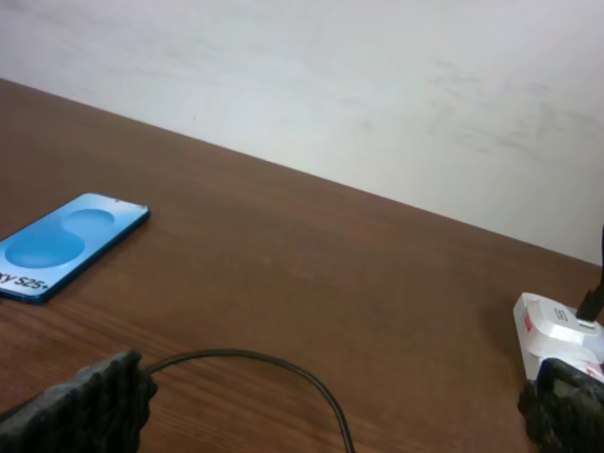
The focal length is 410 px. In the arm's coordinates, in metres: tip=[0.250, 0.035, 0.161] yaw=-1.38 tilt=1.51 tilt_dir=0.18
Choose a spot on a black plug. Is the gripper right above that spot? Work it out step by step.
Black plug: pixel (592, 306)
Going straight down, the gripper lands: below the picture
Offset right in the picture ≈ 0.242 m
Offset up in the picture ≈ 0.208 m
Picture right, in the arm's axes = (cos(yaw), sin(yaw)) = (cos(-1.38), sin(-1.38)) = (0.190, -0.982)
Picture up, in the arm's axes = (-sin(yaw), cos(yaw)) = (0.982, 0.190)
Move = offset right · picture right + offset up · picture up = 0.242 · (0.190, -0.982) + 0.208 · (0.982, 0.190) = (0.250, -0.198) m
Target = tip + move = (0.250, 0.035) + (0.250, -0.198) = (0.500, -0.163) m
Distance to move = √(0.250² + (-0.198)²) = 0.319 m
Lined up (within 0.02 m)? 0.319 ≥ 0.02, so no
